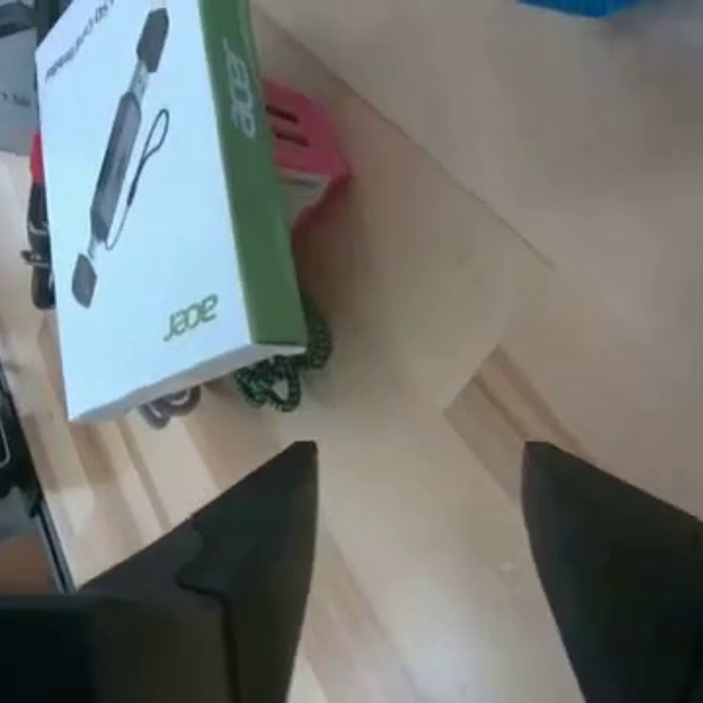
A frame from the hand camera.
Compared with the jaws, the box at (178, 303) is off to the left.
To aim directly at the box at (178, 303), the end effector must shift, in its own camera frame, up.
